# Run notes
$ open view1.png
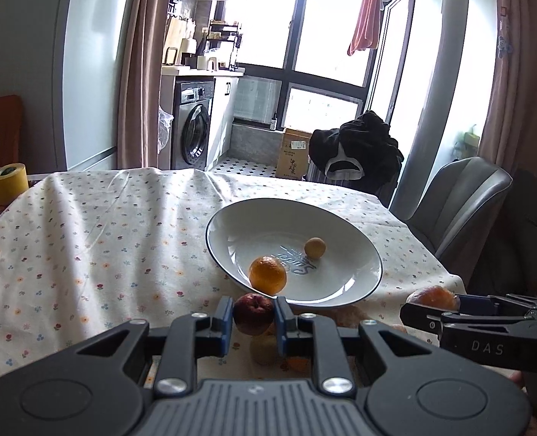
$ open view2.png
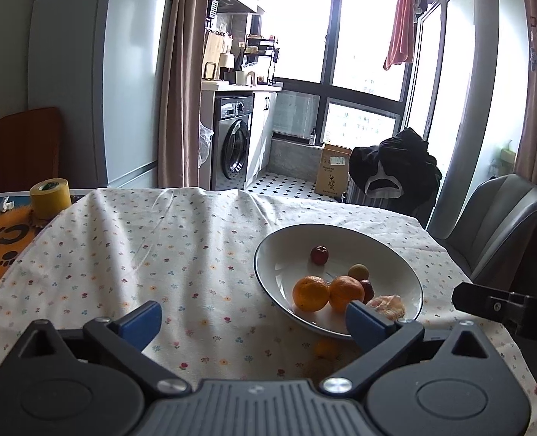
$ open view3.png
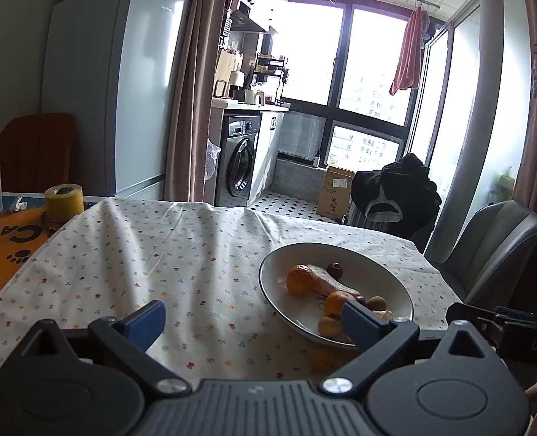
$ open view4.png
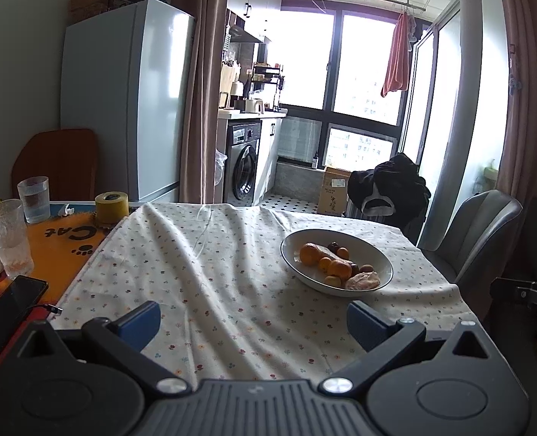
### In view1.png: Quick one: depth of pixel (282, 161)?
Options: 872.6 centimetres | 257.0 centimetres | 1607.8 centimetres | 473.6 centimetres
257.0 centimetres

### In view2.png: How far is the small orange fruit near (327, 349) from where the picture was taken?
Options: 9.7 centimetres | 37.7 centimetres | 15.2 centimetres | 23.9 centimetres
23.9 centimetres

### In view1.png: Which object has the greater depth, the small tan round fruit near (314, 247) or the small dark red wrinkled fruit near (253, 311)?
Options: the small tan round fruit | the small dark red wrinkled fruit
the small tan round fruit

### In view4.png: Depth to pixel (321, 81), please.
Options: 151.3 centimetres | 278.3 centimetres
278.3 centimetres

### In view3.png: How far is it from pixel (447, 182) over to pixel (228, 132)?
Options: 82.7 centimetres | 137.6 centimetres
137.6 centimetres

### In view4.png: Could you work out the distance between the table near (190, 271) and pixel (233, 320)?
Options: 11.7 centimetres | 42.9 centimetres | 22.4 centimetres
11.7 centimetres

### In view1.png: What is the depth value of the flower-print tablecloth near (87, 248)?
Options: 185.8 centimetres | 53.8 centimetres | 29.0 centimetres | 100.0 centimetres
29.0 centimetres

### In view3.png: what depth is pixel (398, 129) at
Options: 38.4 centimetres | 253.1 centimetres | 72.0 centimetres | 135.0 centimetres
253.1 centimetres

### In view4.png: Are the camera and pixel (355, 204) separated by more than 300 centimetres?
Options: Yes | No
No

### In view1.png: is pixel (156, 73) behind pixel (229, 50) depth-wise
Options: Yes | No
No

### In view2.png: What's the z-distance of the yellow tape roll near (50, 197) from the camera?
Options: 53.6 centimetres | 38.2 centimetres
38.2 centimetres

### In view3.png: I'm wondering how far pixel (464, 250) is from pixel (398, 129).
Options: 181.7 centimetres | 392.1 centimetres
181.7 centimetres

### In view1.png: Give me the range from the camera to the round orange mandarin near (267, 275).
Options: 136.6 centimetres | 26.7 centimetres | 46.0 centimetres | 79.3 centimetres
26.7 centimetres

